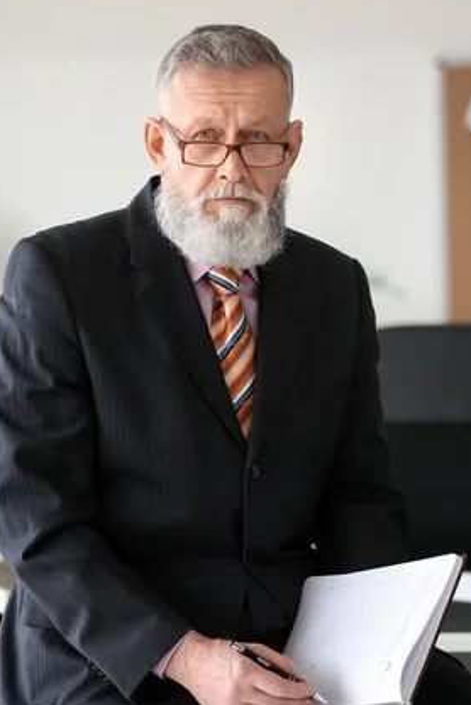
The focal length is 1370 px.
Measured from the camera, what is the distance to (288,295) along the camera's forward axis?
6.00 ft

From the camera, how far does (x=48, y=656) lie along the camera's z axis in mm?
1657

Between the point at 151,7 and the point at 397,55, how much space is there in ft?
3.10

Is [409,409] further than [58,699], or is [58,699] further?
[409,409]

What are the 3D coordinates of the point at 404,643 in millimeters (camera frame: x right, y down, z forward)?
(179, 309, 1464)

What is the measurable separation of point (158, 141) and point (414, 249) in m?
3.50

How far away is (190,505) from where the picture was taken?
1.67m

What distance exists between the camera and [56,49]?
517 centimetres

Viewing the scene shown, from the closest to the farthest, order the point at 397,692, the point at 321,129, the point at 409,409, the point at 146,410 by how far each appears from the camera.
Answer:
the point at 397,692 → the point at 146,410 → the point at 409,409 → the point at 321,129

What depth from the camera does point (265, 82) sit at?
171cm

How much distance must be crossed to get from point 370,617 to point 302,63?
3823 millimetres

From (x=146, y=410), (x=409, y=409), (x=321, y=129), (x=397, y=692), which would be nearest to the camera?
(x=397, y=692)

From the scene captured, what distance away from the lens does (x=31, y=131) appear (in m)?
5.17

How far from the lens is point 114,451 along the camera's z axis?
168 cm

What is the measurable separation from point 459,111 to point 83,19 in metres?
1.46

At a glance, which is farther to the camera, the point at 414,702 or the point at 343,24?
the point at 343,24

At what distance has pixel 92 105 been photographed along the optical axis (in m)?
5.14

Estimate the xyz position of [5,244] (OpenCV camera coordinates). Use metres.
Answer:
(-0.87, -0.41, 5.20)

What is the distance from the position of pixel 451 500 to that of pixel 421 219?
2915mm

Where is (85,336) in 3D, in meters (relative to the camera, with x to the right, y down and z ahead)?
(-0.18, -0.02, 1.68)

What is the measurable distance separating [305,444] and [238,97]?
1.47 feet

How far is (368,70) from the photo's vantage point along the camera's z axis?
16.8ft

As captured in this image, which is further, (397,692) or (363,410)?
(363,410)
